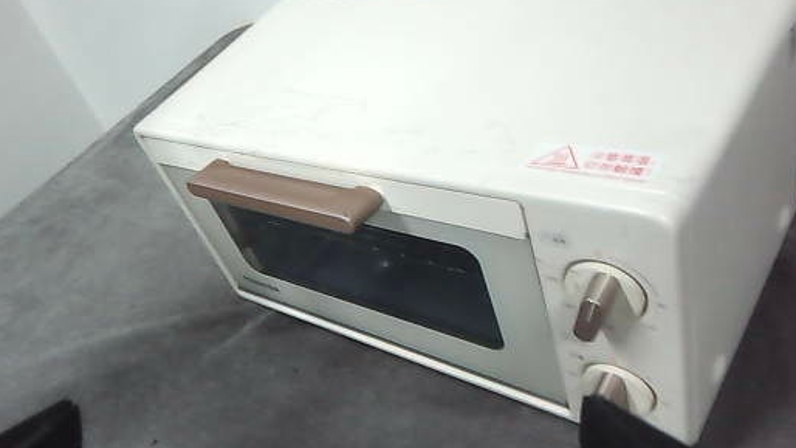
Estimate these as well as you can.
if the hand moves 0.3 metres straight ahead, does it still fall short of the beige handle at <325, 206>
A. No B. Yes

A

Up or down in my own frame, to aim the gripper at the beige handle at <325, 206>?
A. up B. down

B

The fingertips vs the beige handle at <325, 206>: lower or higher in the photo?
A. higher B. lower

B

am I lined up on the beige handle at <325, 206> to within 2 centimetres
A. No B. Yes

A

